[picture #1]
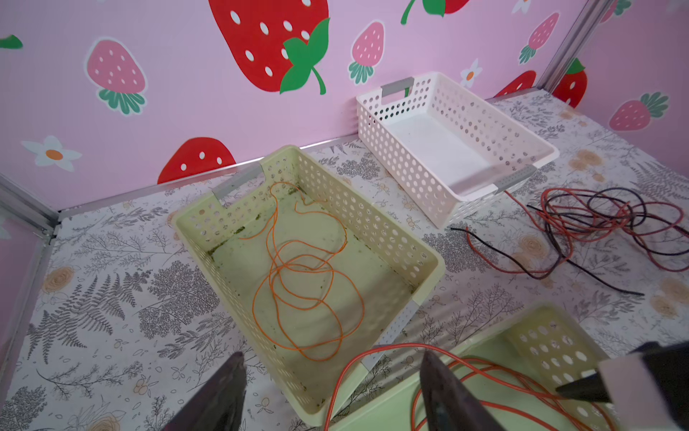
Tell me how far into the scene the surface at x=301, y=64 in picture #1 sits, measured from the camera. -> The camera is 42.7 cm from the surface at x=301, y=64 in picture #1.
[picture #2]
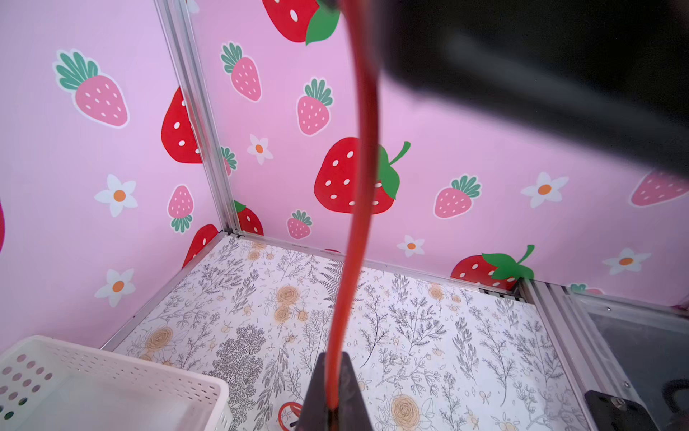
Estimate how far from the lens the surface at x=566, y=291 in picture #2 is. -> Roughly 49.7 cm.
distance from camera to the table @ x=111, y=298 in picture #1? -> About 34.5 cm from the camera.
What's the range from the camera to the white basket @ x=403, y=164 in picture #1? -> The white basket @ x=403, y=164 in picture #1 sits about 41.1 cm away.
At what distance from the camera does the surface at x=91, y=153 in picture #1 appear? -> The depth is 40.6 cm.
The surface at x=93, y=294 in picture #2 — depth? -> It's 38.5 cm away.
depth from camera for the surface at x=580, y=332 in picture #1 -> 22.9 cm, roughly.
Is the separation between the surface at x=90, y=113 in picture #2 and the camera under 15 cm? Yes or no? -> No.
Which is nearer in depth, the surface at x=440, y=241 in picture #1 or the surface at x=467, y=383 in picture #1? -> I'd say the surface at x=467, y=383 in picture #1.
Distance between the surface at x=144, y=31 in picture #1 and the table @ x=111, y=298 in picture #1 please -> About 35.1 cm, straight-line.
